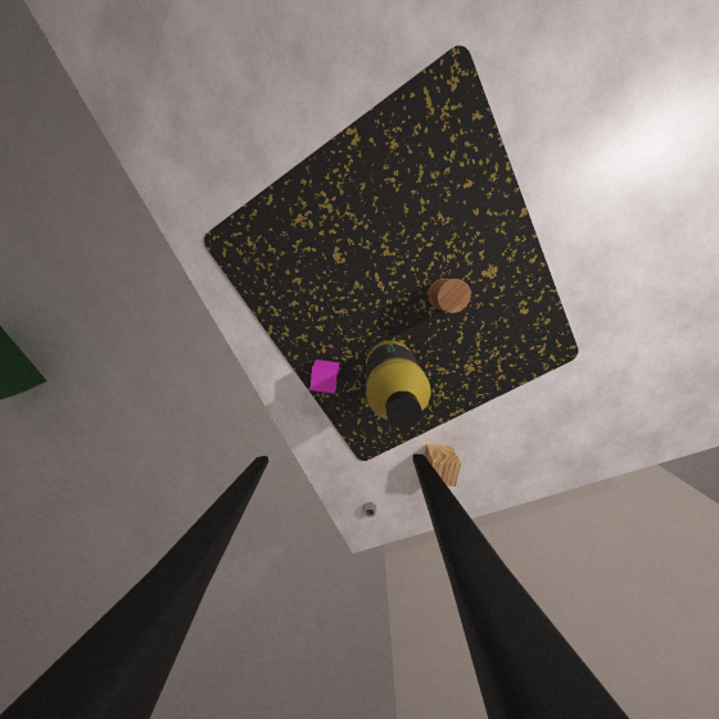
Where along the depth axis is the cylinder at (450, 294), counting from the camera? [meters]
It's roughly 0.276 m from the lens.
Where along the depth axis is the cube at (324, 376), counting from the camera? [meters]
It's roughly 0.318 m from the lens.
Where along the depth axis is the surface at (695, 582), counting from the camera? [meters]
It's roughly 0.411 m from the lens.
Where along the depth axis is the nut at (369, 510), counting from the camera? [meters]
It's roughly 0.423 m from the lens.
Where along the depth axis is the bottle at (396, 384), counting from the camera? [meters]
It's roughly 0.236 m from the lens.
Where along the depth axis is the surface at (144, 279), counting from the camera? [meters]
It's roughly 0.983 m from the lens.
